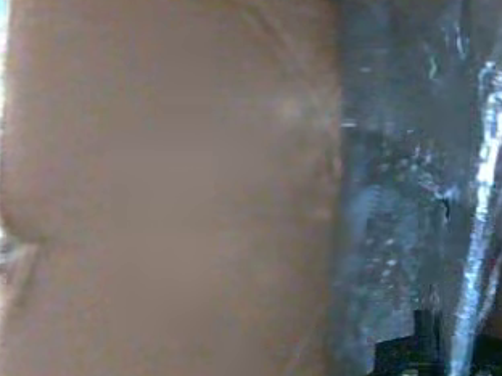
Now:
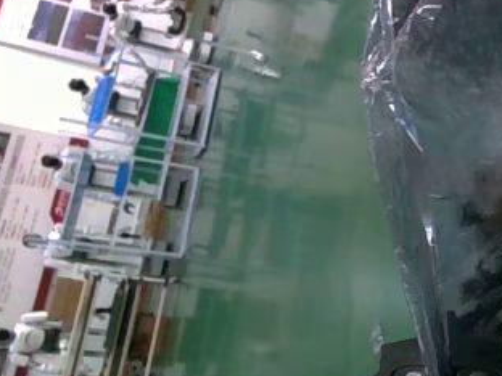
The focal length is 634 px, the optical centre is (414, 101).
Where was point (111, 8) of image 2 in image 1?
out of view
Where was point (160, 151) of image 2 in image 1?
out of view
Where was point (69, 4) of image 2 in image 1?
out of view
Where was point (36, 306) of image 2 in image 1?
out of view
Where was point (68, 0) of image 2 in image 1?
out of view
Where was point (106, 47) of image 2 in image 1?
out of view
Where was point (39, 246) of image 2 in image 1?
out of view
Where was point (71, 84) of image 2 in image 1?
out of view
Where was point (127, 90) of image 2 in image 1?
out of view
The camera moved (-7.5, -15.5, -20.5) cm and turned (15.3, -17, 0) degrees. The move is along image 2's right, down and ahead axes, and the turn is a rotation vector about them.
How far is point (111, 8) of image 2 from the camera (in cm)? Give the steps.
In image 1: out of view, so can't triangulate
Depth by eye ~ 643.6 cm
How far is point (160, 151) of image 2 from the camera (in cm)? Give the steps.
In image 1: out of view, so can't triangulate
Depth by eye ~ 608.9 cm
